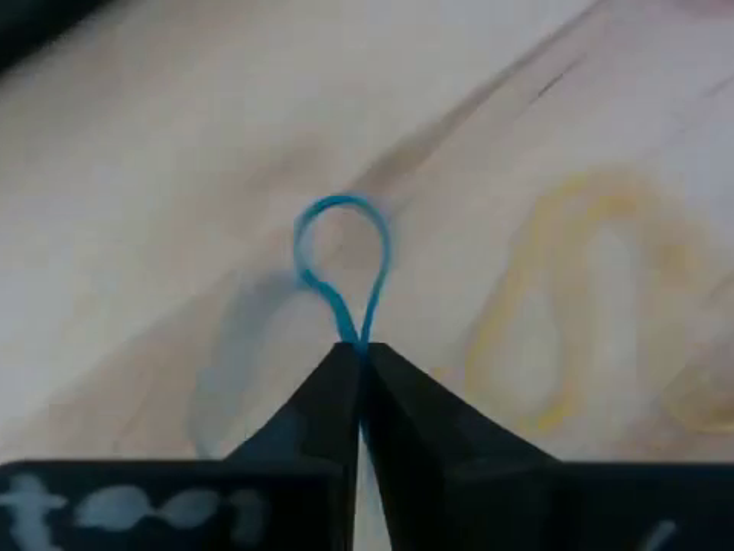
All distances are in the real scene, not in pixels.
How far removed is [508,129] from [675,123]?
0.053 metres

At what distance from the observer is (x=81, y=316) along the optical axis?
145mm

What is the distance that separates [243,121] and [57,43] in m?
0.071

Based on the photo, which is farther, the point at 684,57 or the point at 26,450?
the point at 684,57

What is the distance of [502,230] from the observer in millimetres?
158

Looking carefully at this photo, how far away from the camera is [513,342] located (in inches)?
5.96

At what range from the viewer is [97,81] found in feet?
0.522

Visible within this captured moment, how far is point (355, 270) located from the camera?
15.3 cm

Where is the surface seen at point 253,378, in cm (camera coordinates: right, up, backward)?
(-3.4, -3.1, -14.5)

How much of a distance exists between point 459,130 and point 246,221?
0.074m

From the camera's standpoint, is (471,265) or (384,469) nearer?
(384,469)

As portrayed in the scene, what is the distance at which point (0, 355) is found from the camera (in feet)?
0.464

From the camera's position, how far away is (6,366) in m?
0.141

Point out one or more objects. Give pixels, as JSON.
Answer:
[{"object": "teal band", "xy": [354, 332]}]

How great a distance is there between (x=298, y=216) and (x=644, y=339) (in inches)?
4.33

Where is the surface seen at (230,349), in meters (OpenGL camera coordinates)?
(-0.041, -0.022, -0.146)

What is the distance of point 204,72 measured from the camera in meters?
0.162
